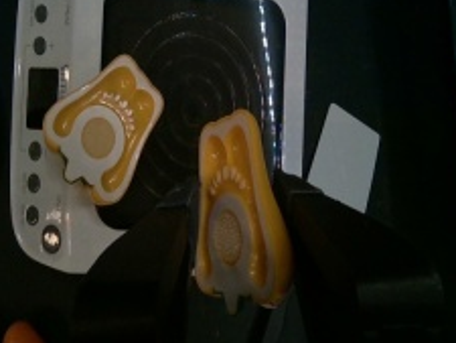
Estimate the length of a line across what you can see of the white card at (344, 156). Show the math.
Actual size ≈ 4.7 cm
Opposite edges: (316, 148), (373, 166)
Apparent size = sqrt((373 - 316)^2 + (166 - 148)^2) = 60 px
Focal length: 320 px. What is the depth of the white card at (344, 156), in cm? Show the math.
Depth = focal length * actual size / apparent size = 320 * 4.7 / 60 = 25.1 cm
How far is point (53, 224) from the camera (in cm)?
19.0
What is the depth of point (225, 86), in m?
0.220
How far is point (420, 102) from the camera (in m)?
0.252
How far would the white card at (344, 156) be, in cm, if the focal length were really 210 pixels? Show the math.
Depth = focal length * actual size / apparent size = 210 * 4.7 / 60 = 16.4 cm
